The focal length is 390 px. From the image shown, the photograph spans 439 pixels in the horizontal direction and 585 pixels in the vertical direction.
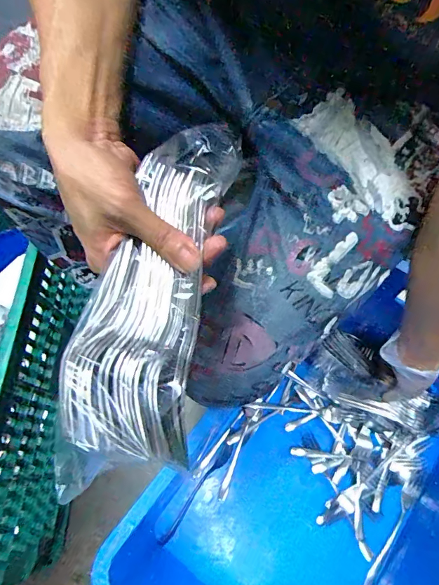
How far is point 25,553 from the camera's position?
1.651ft

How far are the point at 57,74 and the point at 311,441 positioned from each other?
24.42 inches

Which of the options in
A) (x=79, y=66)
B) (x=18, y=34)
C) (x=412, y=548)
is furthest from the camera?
(x=412, y=548)

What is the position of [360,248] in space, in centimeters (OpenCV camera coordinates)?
(13.1, -4.1, 36.1)

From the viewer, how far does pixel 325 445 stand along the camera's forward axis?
0.65 metres

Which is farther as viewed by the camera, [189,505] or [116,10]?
[189,505]

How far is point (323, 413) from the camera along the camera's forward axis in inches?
25.75

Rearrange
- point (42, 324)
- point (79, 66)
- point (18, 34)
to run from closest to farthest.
point (79, 66) → point (18, 34) → point (42, 324)

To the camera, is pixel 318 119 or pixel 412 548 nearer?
pixel 318 119

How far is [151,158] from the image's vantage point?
0.952 feet

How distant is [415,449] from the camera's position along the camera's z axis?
63.7cm

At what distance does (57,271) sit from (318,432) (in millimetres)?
488

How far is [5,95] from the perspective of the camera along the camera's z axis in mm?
303

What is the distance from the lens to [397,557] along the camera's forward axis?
57.9 cm

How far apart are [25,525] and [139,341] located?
399 millimetres

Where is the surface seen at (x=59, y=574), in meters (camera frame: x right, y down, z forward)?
(-0.262, 0.460, 0.636)

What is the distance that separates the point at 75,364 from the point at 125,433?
5.6cm

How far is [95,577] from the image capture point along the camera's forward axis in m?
0.39

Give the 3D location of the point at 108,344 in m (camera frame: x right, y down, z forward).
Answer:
(-0.074, 0.035, 0.258)

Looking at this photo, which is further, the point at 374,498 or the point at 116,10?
the point at 374,498

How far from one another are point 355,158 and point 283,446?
0.49m

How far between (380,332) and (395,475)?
0.760 feet

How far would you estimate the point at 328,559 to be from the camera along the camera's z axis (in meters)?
0.59
